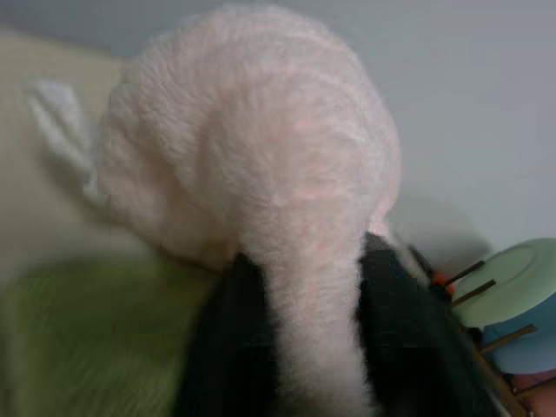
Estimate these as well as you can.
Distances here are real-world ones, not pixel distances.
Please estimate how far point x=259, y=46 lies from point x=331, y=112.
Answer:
24 millimetres
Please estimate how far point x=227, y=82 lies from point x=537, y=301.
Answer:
527 millimetres
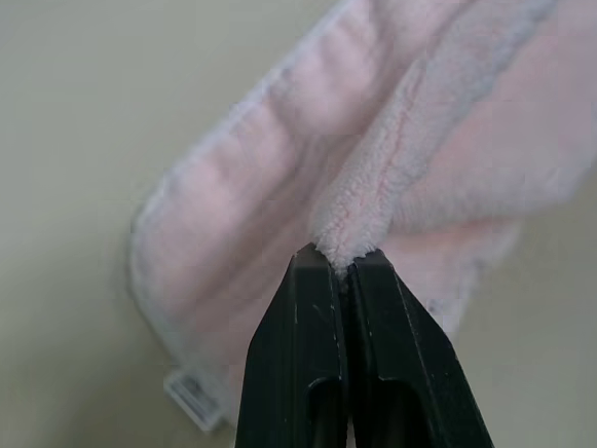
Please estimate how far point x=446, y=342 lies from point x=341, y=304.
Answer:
20 millimetres
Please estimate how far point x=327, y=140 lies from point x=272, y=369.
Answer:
130 millimetres
